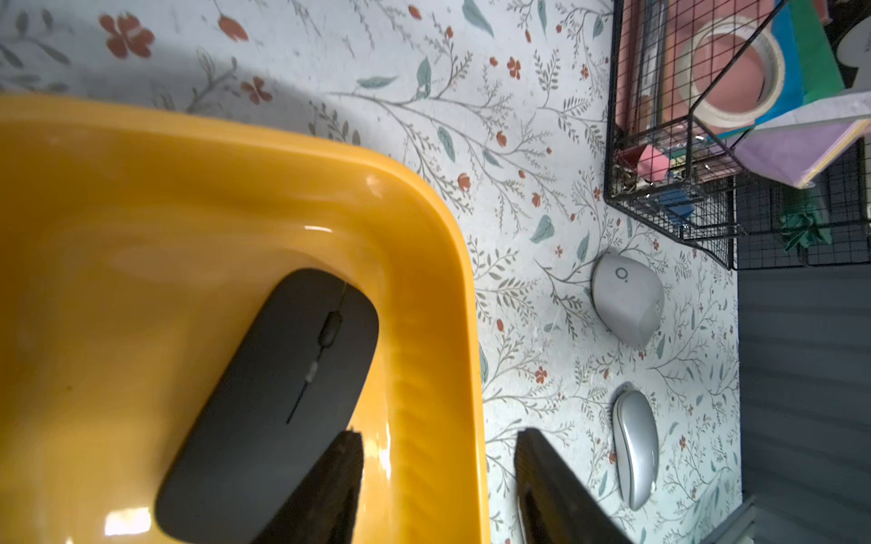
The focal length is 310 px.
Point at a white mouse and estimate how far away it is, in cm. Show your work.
Position in the image: (627, 286)
Edge pixels: (592, 278), (661, 320)
Size in pixels = √((661 − 592)² + (320 − 278)²) = 81 px
Physical size ≈ 7.8 cm
Depth = focal length × physical size ÷ size in pixels = 310 × 7.8 ÷ 81 = 29.9 cm
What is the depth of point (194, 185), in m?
0.11
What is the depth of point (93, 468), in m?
0.11
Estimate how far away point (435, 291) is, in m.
0.14
